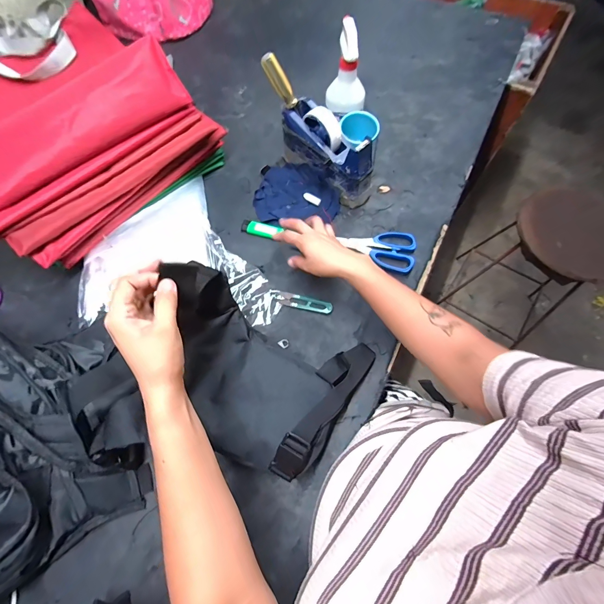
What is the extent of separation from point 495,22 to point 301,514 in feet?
4.14

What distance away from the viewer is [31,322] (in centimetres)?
50.9

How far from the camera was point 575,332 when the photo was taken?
4.252 ft

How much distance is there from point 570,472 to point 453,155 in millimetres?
640

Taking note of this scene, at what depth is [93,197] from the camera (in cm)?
50.1

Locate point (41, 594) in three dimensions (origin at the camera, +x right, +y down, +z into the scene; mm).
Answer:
(-316, 355, 362)

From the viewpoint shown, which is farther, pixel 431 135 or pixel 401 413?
pixel 431 135

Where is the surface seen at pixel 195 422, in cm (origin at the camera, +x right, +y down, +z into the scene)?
(-10.7, 12.1, 30.0)

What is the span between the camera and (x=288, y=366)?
0.41m

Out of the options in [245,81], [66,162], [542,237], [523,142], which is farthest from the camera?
[523,142]

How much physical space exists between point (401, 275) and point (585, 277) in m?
0.65

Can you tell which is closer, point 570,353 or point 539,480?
point 539,480

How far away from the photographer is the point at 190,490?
271 mm

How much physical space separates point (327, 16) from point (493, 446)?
1.16m

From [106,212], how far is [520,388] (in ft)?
2.10

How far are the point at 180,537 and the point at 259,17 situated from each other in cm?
123.4

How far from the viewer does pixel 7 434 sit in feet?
1.17

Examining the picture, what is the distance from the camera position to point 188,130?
549 mm

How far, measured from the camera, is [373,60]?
0.80 metres

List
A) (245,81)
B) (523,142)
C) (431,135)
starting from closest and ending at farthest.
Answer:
(431,135) → (245,81) → (523,142)

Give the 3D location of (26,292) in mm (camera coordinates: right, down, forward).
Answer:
(-498, -17, 540)

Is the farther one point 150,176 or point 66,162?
point 150,176

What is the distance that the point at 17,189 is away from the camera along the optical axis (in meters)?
0.44
